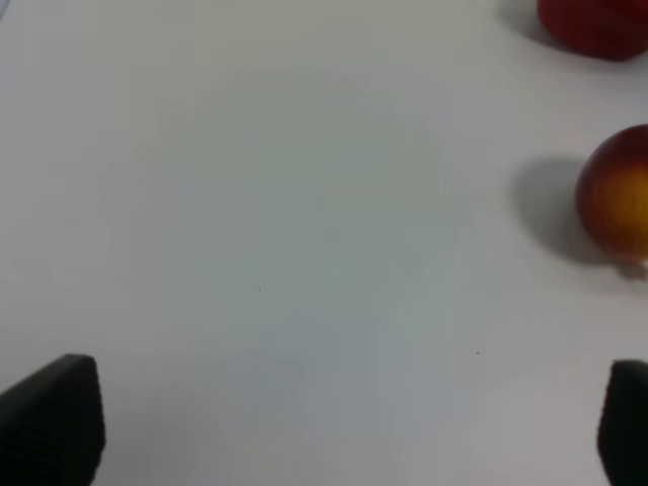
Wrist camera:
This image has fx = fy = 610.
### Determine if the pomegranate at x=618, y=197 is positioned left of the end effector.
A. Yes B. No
B

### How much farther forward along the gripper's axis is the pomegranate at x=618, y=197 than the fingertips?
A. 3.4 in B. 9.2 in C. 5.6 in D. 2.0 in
B

